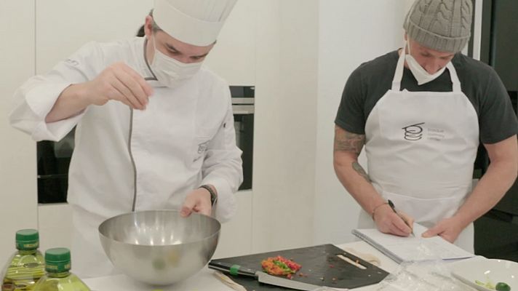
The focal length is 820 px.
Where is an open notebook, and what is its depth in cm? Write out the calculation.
Position in the image: (412, 245)
Opposite edges: (352, 232), (473, 255)
Apparent size = √((473 - 352)² + (255 - 232)²) = 123 px
Actual size ≈ 33.8 cm
Distance = focal length × actual size / apparent size = 820 × 33.8 / 123 = 225.3 cm
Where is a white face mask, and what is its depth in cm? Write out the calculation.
Position in the image: (172, 69)
Opposite edges: (151, 62), (193, 75)
Apparent size = √((193 - 151)² + (75 - 62)²) = 44 px
Actual size ≈ 11.6 cm
Distance = focal length × actual size / apparent size = 820 × 11.6 / 44 = 216.2 cm
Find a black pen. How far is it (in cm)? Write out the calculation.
Position in the image: (398, 214)
Opposite edges: (388, 199), (415, 236)
Apparent size = √((415 - 388)² + (236 - 199)²) = 46 px
Actual size ≈ 13.5 cm
Distance = focal length × actual size / apparent size = 820 × 13.5 / 46 = 240.7 cm
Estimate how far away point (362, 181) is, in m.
2.597
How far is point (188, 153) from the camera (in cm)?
228.1
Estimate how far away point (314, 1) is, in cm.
332.3
